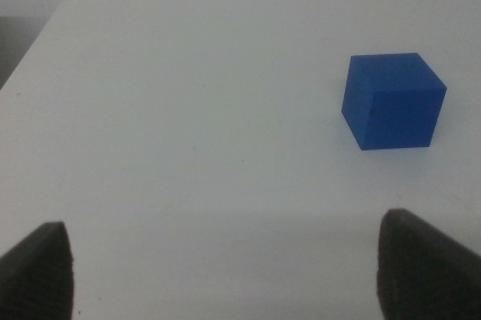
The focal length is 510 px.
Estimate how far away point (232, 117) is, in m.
0.403
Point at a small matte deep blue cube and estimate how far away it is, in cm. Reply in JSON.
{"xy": [395, 94], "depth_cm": 33.8}
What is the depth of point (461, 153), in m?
0.363
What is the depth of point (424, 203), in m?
0.322
